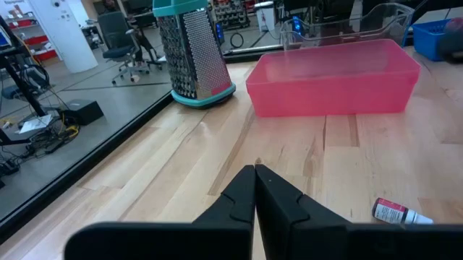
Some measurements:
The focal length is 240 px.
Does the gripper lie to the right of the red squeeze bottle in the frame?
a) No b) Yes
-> a
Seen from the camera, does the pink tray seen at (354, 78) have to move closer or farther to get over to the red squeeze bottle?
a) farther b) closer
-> b
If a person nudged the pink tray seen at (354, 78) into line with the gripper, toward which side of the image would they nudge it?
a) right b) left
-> b
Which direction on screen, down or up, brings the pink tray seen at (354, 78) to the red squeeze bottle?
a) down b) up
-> a
